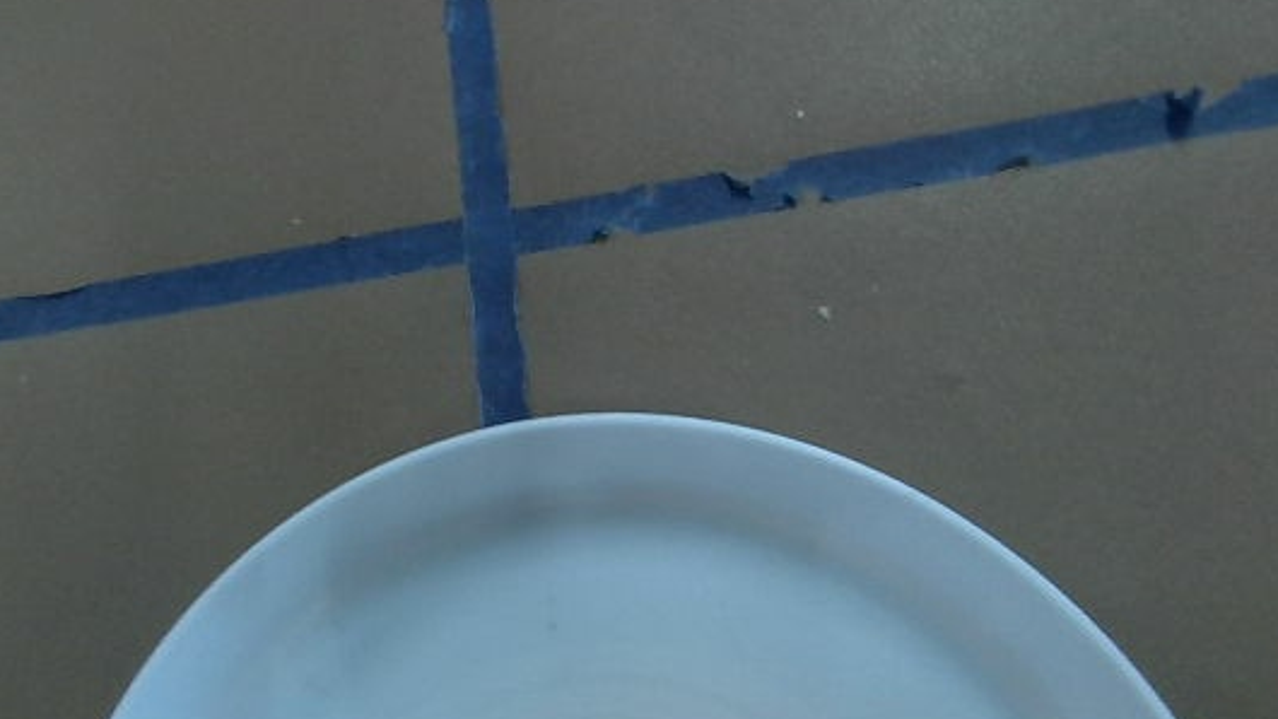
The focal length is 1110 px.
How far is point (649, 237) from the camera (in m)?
0.216
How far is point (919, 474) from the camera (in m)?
0.193
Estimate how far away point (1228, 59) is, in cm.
20.0
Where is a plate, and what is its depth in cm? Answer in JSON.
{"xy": [531, 594], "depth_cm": 19.8}
